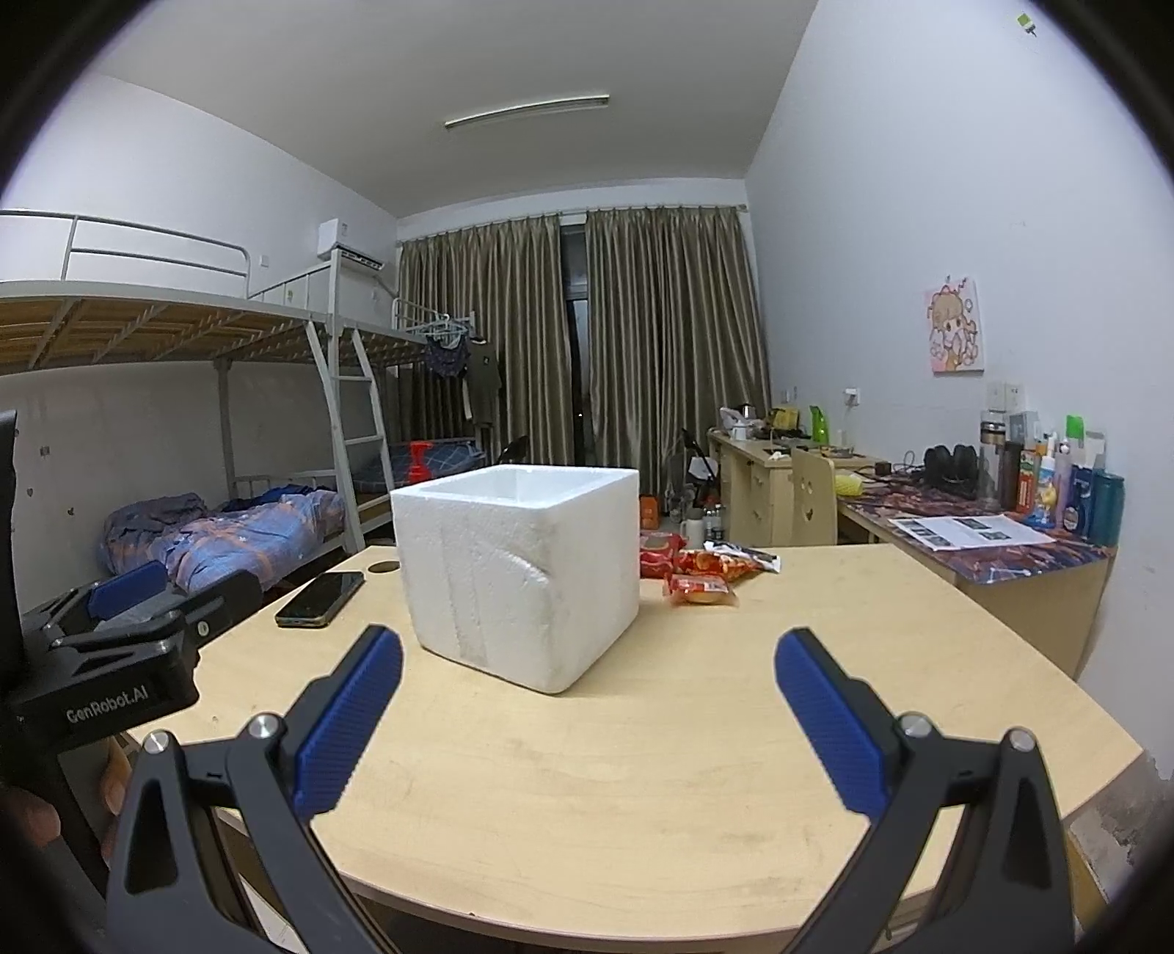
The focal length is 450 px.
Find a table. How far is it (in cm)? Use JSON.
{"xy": [660, 770], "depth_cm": 25.2}
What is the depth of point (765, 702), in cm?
30.8
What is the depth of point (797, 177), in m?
2.041
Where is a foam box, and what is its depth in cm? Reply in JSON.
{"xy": [521, 573], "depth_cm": 32.2}
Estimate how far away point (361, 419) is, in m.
3.435
